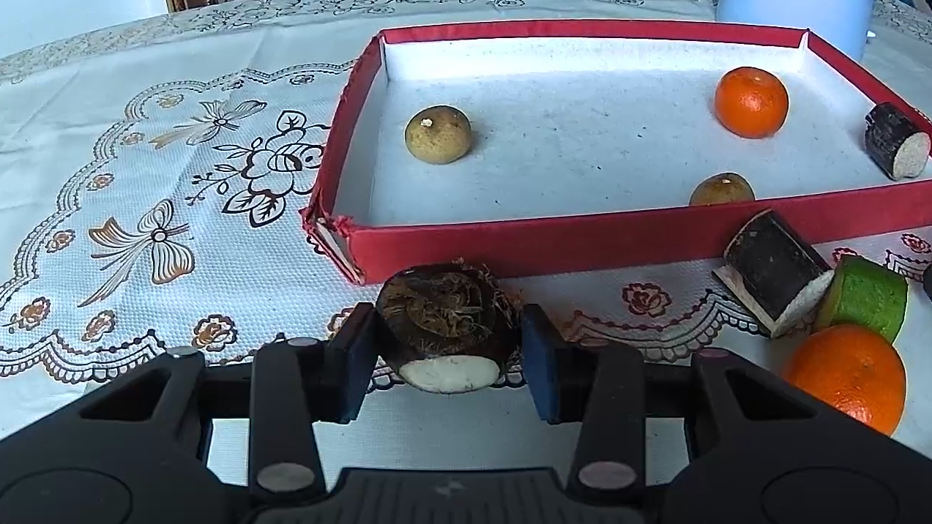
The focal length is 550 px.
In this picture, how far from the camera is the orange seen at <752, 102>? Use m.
approx. 0.258 m
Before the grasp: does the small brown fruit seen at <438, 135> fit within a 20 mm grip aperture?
no
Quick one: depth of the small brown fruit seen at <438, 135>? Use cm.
approx. 25.1 cm
